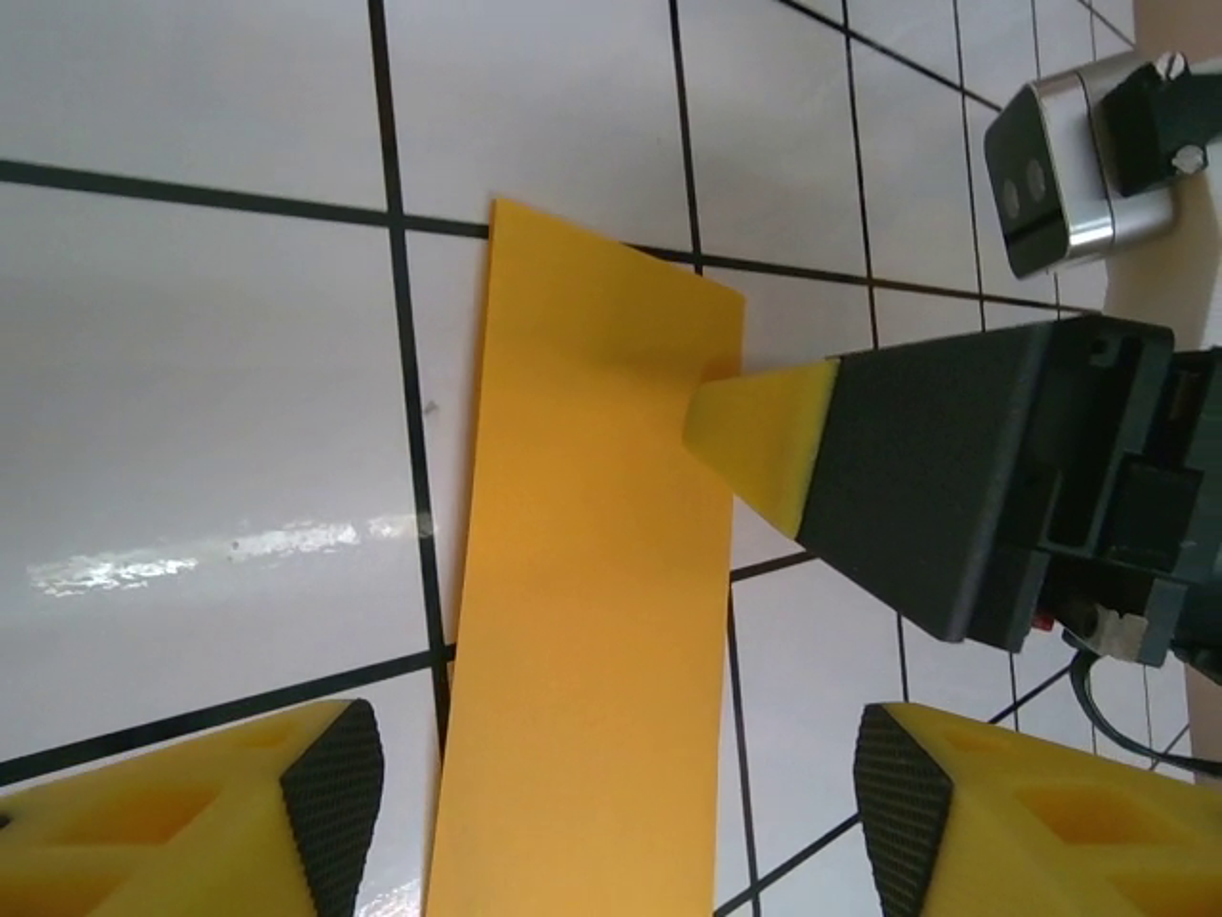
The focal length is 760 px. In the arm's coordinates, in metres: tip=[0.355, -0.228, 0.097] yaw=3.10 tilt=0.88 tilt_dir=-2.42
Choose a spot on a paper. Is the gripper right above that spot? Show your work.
Paper: at (594, 633)
Spot straight below the gripper: (344, 656)
Error right in the picture: about 0.068 m
Error up in the picture: about 0.000 m
Picture right, in the arm's axes = (cos(yaw), sin(yaw)) = (cos(3.10), sin(3.10)) = (-0.999, 0.042)
Picture up, in the arm's axes = (-sin(yaw), cos(yaw)) = (-0.042, -0.999)
Move = error right * picture right + error up * picture up = 0.068 * (-0.999, 0.042) + 0.000 * (-0.042, -0.999) = (-0.068, 0.003) m
New position = tip + move = (0.355, -0.228) + (-0.068, 0.003) = (0.287, -0.225) m
Distance to move = sqrt((-0.068)^2 + 0.003^2) = 0.068 m
Lined up (within 0.02 m)? 0.068 >= 0.02, so no
